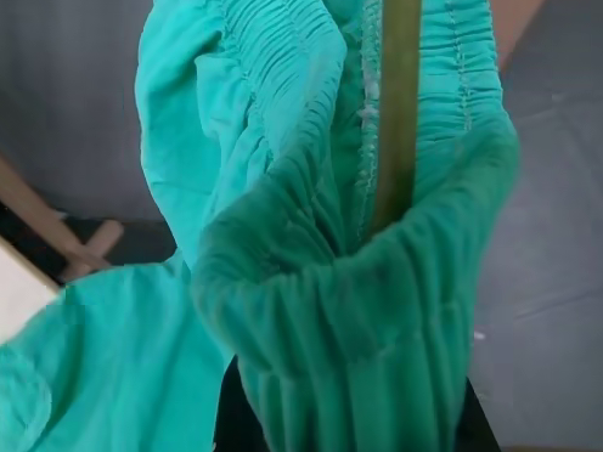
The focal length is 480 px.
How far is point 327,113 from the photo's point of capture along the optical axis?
0.276 ft

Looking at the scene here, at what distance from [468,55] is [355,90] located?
0.023 metres

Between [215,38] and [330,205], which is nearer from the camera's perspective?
[330,205]

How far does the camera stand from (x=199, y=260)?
6.5 centimetres

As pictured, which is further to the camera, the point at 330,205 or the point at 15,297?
the point at 15,297

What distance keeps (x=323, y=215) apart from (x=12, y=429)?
0.273 m

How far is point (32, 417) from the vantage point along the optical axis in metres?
0.259

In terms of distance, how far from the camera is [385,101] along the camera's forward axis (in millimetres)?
79

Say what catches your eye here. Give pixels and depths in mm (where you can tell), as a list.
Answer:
- olive wire hanger [399,80]
- gathered waistband [292,71]: 112 mm

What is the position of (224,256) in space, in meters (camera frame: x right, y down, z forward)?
(-0.011, 0.004, 0.065)

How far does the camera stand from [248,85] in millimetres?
125

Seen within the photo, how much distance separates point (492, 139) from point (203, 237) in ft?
0.165

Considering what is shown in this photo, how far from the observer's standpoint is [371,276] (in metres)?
0.063

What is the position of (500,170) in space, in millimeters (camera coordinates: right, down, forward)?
(30, -8, 75)

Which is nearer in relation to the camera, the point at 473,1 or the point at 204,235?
the point at 204,235

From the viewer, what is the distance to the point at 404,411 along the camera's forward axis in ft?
0.205

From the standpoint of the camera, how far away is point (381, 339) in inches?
2.45
